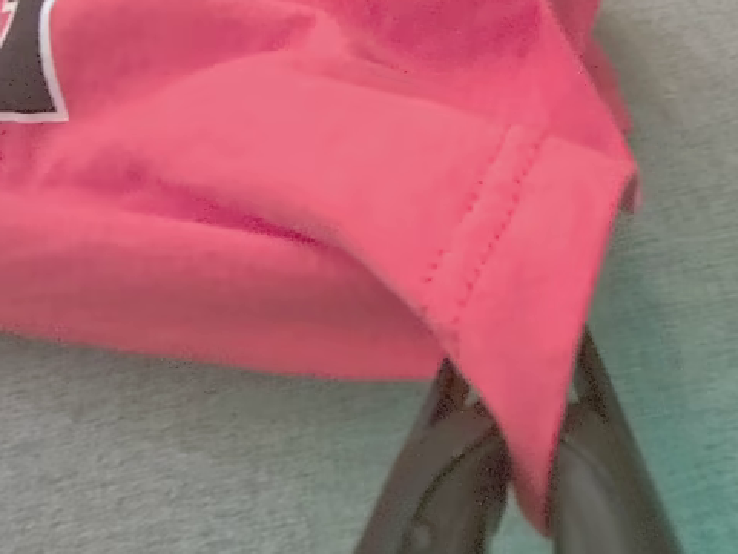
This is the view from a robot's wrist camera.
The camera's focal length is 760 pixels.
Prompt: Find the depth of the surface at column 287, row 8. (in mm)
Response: 167 mm

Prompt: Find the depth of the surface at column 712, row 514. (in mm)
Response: 123 mm

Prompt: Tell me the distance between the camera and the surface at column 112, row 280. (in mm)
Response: 156 mm

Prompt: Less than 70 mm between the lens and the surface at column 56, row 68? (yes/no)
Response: No

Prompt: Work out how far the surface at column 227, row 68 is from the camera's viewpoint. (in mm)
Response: 160 mm

